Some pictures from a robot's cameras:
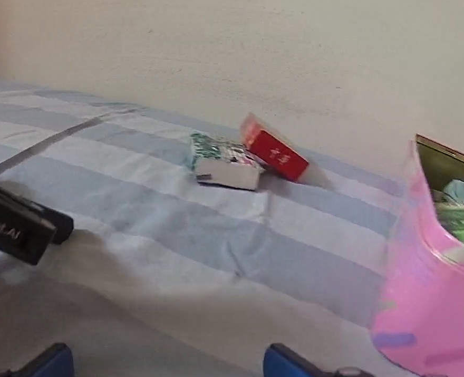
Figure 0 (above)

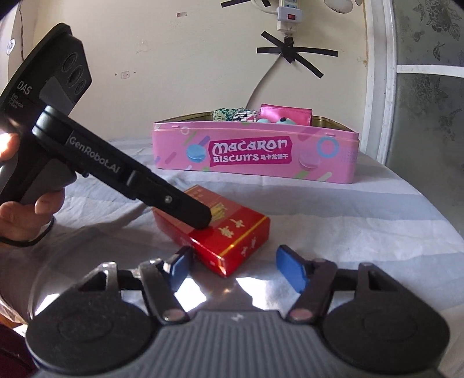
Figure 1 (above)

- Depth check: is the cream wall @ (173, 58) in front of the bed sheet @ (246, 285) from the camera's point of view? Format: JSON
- {"answer": false}
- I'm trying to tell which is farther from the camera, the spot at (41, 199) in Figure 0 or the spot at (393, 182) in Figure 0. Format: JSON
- {"answer": "spot at (393, 182) in Figure 0"}
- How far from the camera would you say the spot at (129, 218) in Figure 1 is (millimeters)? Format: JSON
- {"answer_mm": 202}
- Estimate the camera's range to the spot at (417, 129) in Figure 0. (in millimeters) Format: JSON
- {"answer_mm": 443}
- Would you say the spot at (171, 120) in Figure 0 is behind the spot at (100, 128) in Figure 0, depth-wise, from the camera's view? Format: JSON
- {"answer": true}
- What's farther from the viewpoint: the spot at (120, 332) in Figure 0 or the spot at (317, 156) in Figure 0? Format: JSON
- {"answer": "spot at (317, 156) in Figure 0"}
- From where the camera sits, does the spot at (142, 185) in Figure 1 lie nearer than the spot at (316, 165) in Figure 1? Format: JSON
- {"answer": true}
